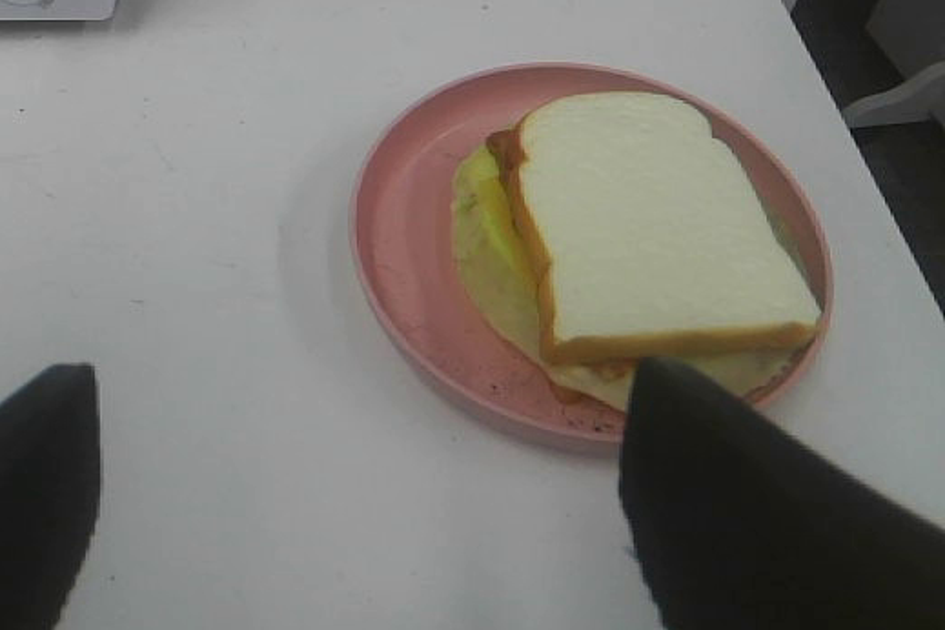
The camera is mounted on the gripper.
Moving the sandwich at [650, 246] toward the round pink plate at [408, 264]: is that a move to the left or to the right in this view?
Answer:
left
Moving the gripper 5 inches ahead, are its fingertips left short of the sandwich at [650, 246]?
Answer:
yes
